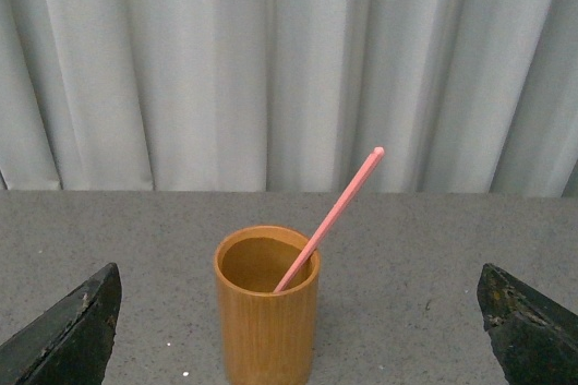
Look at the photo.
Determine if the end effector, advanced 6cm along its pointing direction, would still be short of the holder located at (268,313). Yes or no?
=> Yes.
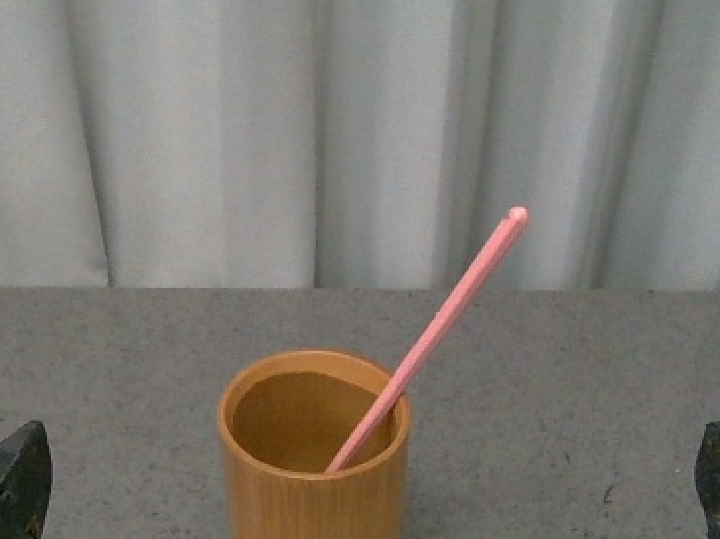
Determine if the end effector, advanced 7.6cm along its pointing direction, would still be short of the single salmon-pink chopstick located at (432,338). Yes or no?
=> Yes.
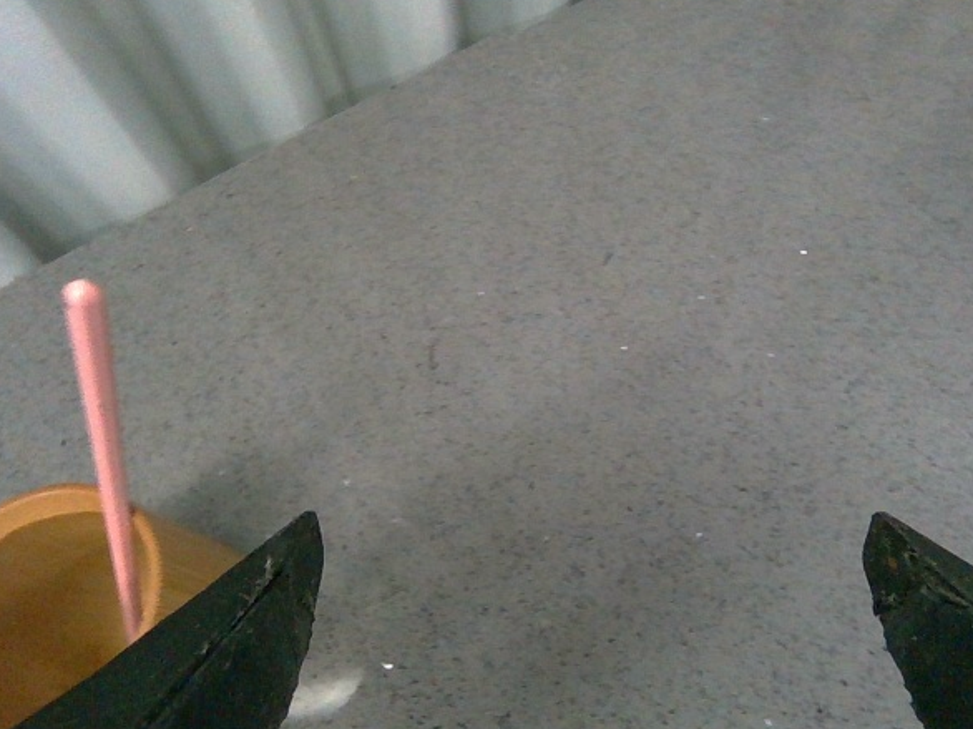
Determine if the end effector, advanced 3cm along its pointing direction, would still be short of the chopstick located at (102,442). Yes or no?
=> Yes.
